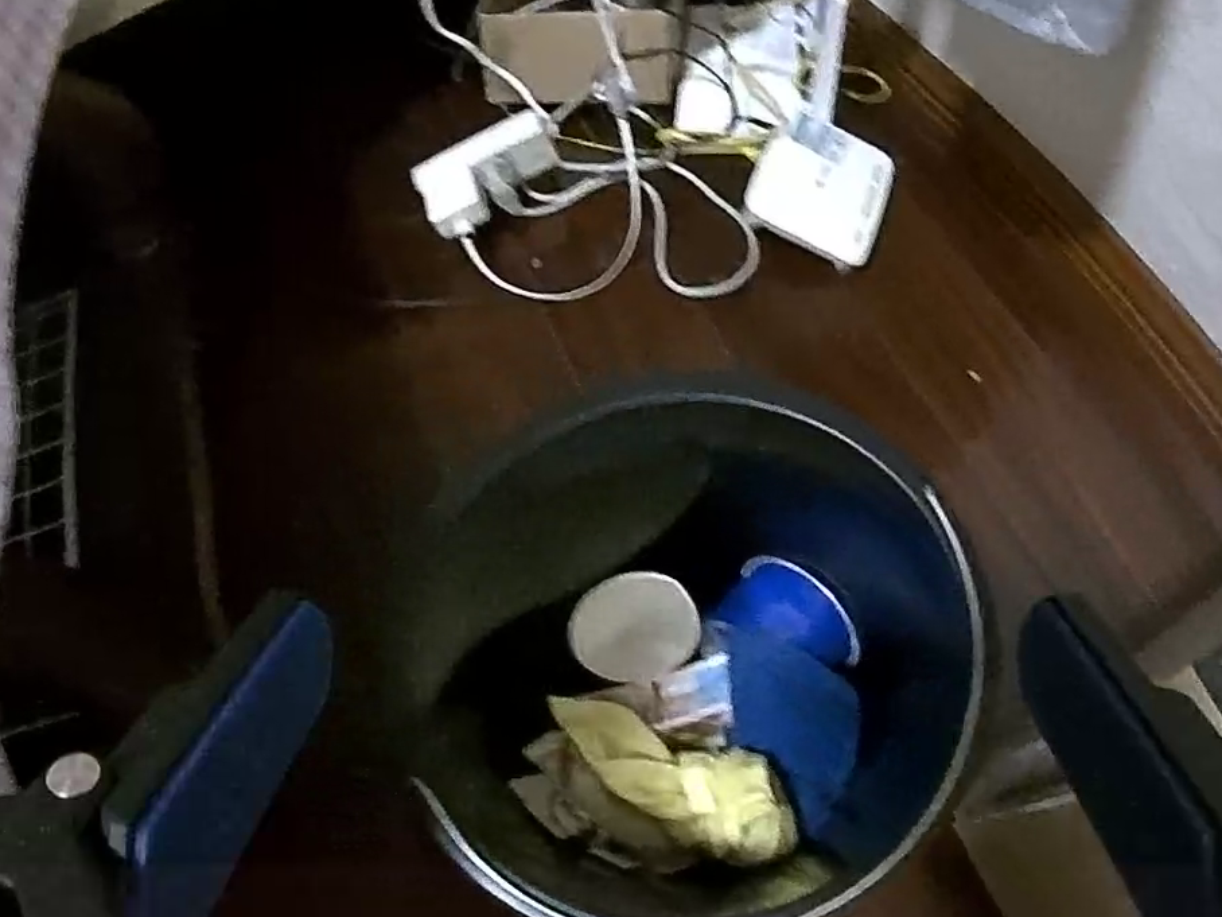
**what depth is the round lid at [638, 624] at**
Maybe 45.8 cm.

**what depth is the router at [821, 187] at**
Maybe 71.4 cm.

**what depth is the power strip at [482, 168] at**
Maybe 72.7 cm.

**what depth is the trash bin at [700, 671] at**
Maybe 42.5 cm.

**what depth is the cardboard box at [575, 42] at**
Maybe 77.4 cm.

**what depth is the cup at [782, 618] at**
Maybe 43.8 cm.

